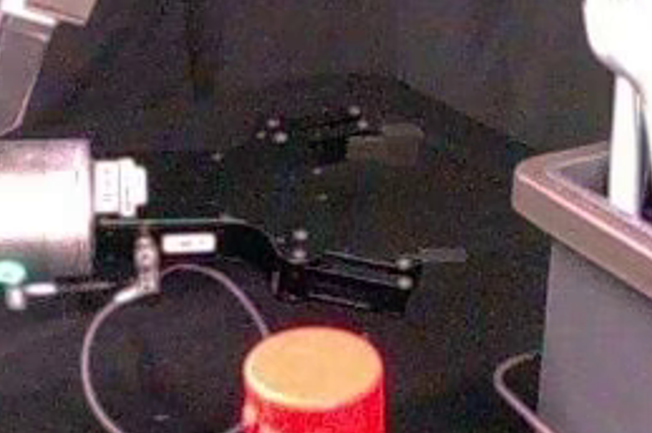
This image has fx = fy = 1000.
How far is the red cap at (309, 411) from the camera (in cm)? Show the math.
Actual size: about 2.8 cm
Opposite edges: (245, 411), (383, 411)
Apparent size = 383 - 245 = 138 px
Distance from the camera = focal length * actual size / apparent size = 1000 * 2.8 / 138 = 20.3 cm
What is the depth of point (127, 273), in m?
0.42
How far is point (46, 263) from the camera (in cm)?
39.6
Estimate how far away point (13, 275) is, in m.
0.40
